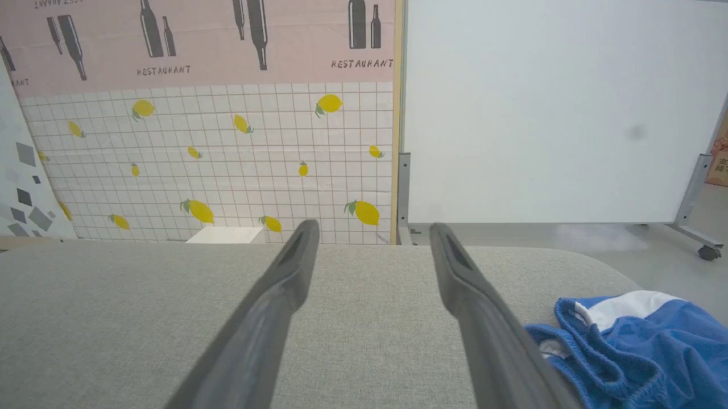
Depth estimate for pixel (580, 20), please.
810 millimeters

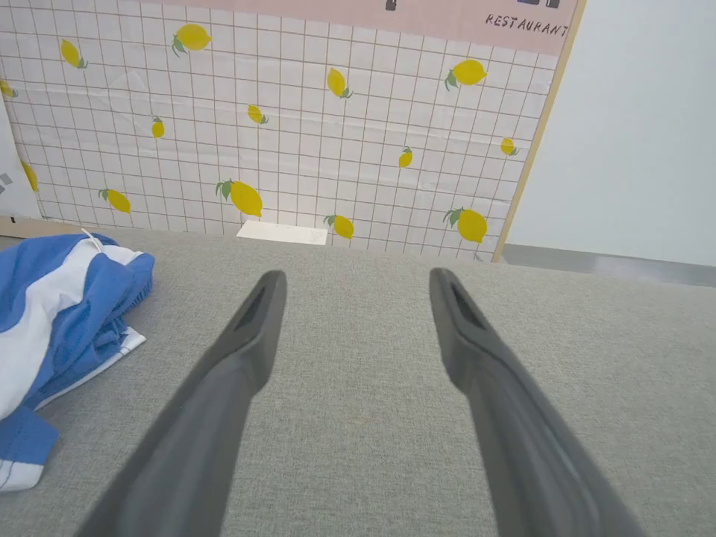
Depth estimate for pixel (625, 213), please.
1082 millimeters

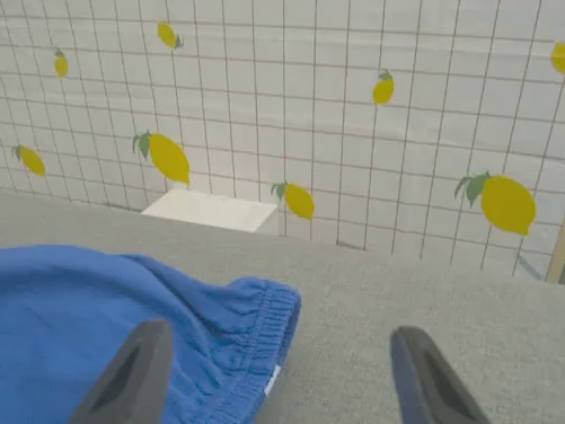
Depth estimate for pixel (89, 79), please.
1038 millimeters

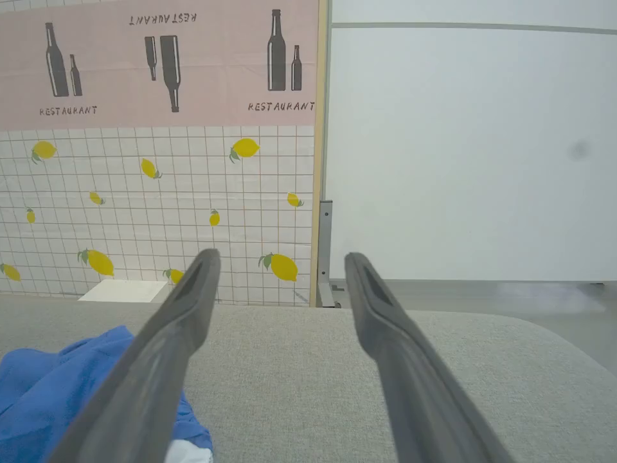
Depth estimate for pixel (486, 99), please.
951 millimeters

